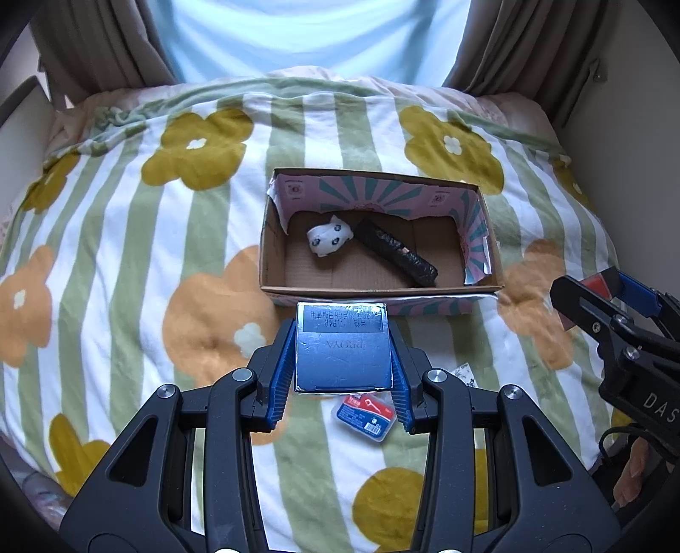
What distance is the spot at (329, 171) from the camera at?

Maybe 35.4 centimetres.

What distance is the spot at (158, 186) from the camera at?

Maybe 42.3 centimetres.

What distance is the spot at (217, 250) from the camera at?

Maybe 40.6 centimetres.

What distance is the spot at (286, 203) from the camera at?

Maybe 41.0 centimetres.

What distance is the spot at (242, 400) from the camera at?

Maybe 7.0 centimetres.

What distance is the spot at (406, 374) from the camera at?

Maybe 8.1 centimetres.

